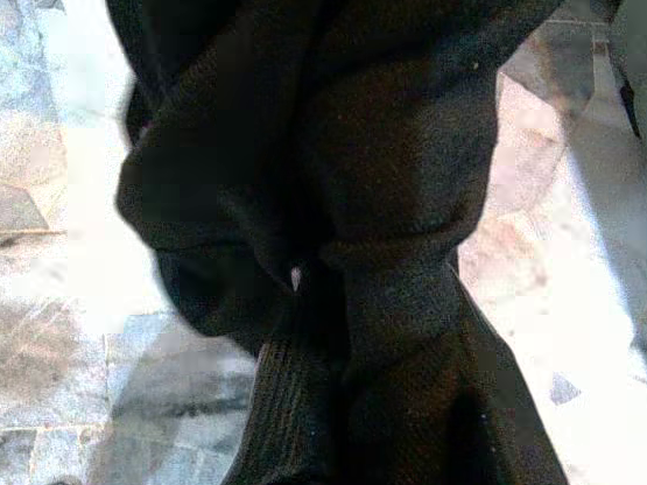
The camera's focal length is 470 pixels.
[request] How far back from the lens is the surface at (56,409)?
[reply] 27.7 in.
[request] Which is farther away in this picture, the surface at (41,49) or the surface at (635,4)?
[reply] The surface at (41,49).
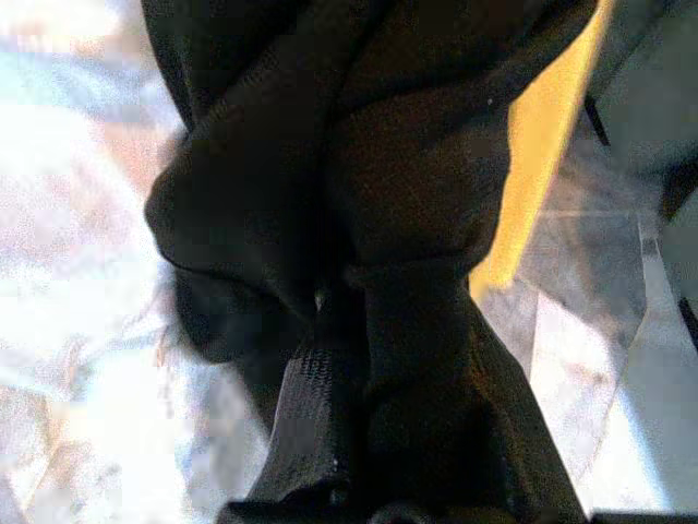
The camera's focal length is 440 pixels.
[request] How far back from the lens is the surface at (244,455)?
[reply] 27.0 in.
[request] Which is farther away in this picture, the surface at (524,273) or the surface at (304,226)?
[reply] The surface at (524,273).
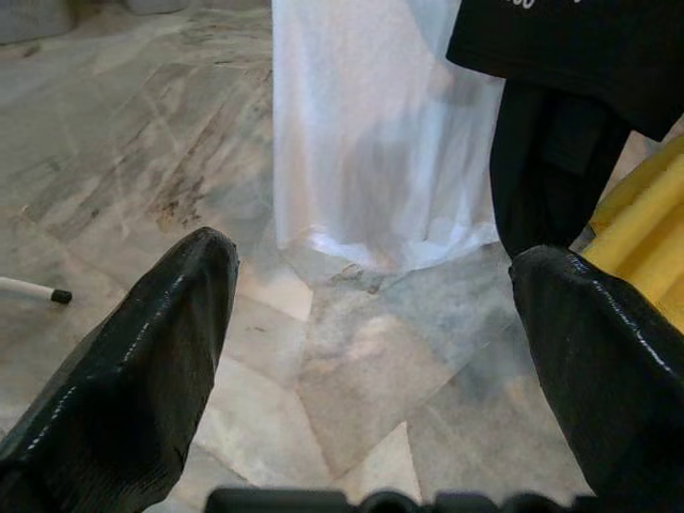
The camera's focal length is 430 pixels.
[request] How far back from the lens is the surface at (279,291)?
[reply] 36.1 in.
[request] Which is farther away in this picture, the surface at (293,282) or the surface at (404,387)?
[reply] The surface at (293,282).
